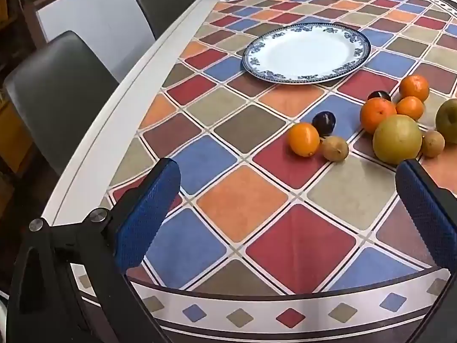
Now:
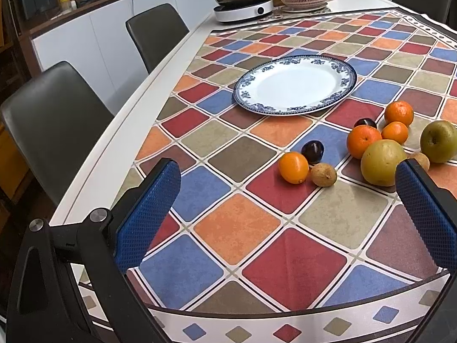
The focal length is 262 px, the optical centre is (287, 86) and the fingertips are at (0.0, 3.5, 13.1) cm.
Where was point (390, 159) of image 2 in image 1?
[403, 137]
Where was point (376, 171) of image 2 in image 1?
[388, 148]
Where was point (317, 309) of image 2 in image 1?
[323, 293]
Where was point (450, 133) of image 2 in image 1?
out of view
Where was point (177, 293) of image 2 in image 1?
[177, 271]
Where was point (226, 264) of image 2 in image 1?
[229, 241]
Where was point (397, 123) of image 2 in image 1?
[412, 98]
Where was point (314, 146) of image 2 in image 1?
[326, 117]
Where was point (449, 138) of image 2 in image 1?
out of view
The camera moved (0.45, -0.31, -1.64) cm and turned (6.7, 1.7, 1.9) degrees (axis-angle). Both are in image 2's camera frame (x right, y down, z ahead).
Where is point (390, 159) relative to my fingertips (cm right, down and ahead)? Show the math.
Same point in image 1: (403, 137)
Lens distortion: too large to triangulate
Estimated depth: about 23.6 cm
Right of the camera: about 10.1 cm
Down from the camera: about 7.2 cm
From the fingertips = (right, down, depth) - fingertips = (10.1, 7.2, 23.6) - (0.0, 3.5, 13.1) = (10.1, 3.7, 10.5) cm
If I closed now, would that point be between the fingertips? no
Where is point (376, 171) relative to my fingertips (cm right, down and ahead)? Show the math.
Same point in image 1: (388, 148)
Lens distortion: too large to triangulate
Estimated depth: about 23.6 cm
Right of the camera: about 8.6 cm
Down from the camera: about 8.3 cm
From the fingertips = (right, down, depth) - fingertips = (8.6, 8.3, 23.6) - (0.0, 3.5, 13.1) = (8.6, 4.8, 10.5) cm
If I closed now, would that point be between the fingertips? no
